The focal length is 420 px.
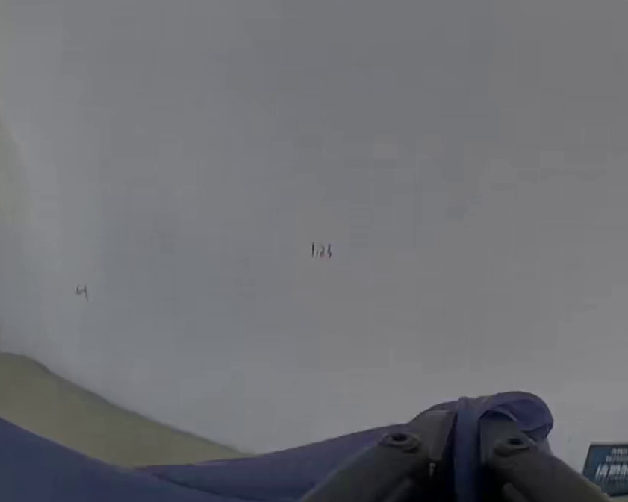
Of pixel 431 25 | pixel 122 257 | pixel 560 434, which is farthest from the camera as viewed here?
pixel 122 257

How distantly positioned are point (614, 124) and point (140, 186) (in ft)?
2.999

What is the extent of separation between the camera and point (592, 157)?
1.874 ft

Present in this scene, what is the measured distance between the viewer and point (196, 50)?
2.517 ft

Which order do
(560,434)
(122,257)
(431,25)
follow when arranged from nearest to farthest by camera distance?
1. (431,25)
2. (560,434)
3. (122,257)

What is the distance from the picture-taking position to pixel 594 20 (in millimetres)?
521

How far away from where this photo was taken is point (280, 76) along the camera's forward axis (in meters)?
0.720

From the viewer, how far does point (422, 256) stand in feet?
2.301

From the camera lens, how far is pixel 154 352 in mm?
945

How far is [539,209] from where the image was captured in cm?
61.9

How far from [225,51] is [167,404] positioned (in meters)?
0.769

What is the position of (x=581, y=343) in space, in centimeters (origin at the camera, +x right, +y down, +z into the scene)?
(46.3, 17.5, 63.7)

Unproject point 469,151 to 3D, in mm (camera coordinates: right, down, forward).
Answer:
(245, -164, 640)

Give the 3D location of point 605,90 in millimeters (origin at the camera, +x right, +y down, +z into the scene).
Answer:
(459, -270, 540)

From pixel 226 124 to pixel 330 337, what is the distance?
1.420 ft

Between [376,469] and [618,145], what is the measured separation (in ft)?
2.318

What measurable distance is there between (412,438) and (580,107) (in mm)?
678

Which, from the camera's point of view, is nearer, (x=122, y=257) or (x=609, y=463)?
(x=609, y=463)

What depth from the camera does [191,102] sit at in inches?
31.10

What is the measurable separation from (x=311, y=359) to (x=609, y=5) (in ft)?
2.772

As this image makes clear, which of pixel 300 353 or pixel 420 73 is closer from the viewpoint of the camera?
pixel 420 73

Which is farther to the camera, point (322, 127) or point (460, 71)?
point (322, 127)

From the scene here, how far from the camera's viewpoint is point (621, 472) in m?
0.648
